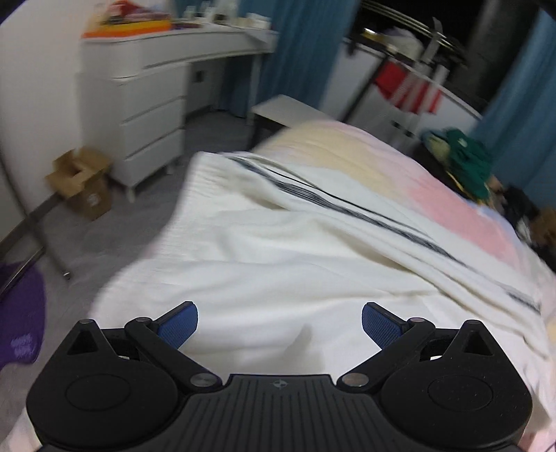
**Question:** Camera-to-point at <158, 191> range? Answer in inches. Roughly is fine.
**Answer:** Approximately 50 inches

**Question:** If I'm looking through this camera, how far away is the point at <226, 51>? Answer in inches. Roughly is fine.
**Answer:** Approximately 45 inches

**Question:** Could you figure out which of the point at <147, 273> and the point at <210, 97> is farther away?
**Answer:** The point at <210, 97>

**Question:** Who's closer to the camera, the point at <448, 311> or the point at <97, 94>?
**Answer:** The point at <448, 311>

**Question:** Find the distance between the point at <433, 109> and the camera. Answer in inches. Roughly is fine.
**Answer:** Approximately 48 inches

